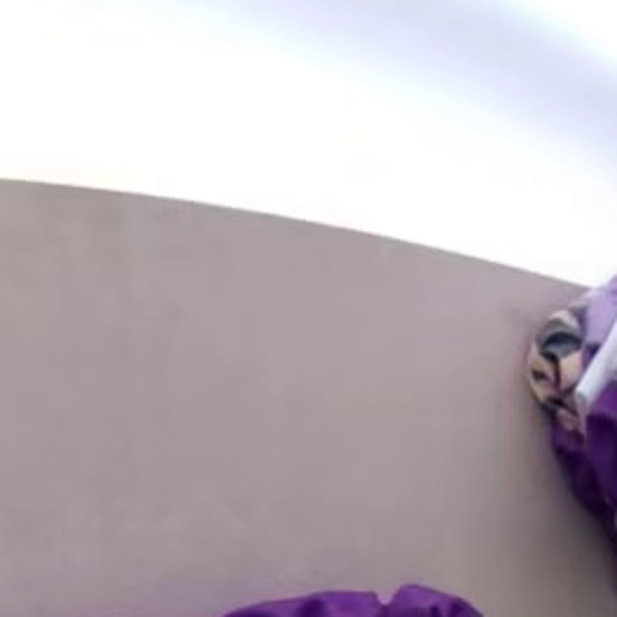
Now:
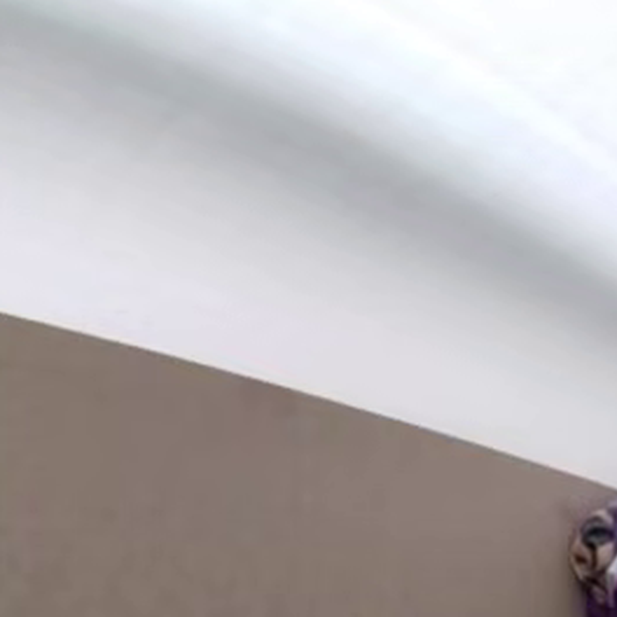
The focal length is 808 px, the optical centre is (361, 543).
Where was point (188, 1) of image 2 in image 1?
out of view
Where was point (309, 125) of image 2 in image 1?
out of view
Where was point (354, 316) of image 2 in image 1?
[207, 83]
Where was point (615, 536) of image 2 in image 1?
[583, 344]
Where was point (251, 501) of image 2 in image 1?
[61, 344]
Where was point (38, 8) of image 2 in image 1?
out of view
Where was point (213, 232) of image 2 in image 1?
out of view
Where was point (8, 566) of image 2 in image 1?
out of view
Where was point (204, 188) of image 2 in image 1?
out of view
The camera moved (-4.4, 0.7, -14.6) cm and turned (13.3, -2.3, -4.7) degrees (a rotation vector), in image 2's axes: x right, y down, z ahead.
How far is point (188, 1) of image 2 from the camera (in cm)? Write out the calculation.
In image 1: out of view, so can't triangulate
Depth ≈ 31.1 cm
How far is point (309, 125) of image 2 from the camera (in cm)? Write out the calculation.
In image 1: out of view, so can't triangulate
Depth ≈ 40.8 cm
